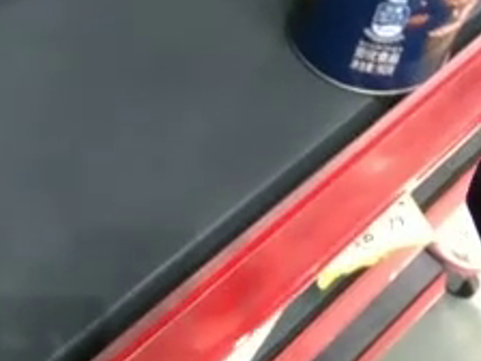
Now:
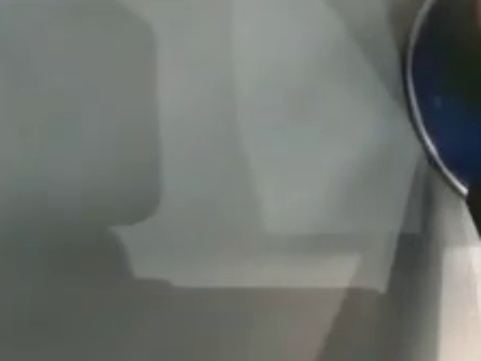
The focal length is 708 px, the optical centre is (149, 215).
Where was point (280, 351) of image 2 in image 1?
[228, 110]
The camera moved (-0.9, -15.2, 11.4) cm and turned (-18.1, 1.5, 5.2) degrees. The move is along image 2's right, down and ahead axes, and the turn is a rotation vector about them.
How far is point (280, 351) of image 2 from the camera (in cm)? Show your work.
Match in image 1: (228, 110)
Lens distortion: small
Without the rotation = (228, 110) rotated by (18.1, -1.5, -5.2) degrees = (195, -145)
Shift in y = -145 − 351 = -496 px
Pixels from centre = -145 − 215 = -360 px
Depth = (focal length × move down − pixels from centre × move ahead) ÷ shift = (708 × (-15.2) − (-360) × 11.4) ÷ (-496) = (-10761.6 − (-4104)) ÷ (-496) = -6657.6 ÷ (-496) = 13.4 cm
